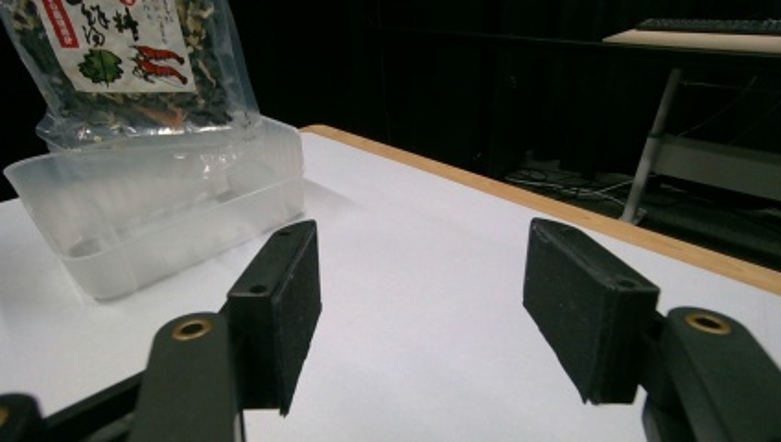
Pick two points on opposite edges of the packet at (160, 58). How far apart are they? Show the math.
Real size: about 17.3 cm
Edges: (32, 75), (241, 48)
Size in the image = sqrt((241 - 32)^2 + (75 - 48)^2) = 211 px
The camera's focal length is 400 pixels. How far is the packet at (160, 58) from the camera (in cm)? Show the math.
Distance from the camera = focal length * real size / size in the image = 400 * 17.3 / 211 = 32.8 cm
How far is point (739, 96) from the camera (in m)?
1.44
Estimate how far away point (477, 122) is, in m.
1.63
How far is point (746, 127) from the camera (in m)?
1.47
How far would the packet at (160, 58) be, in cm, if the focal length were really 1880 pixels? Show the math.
Distance from the camera = focal length * real size / size in the image = 1880 * 17.3 / 211 = 154.1 cm
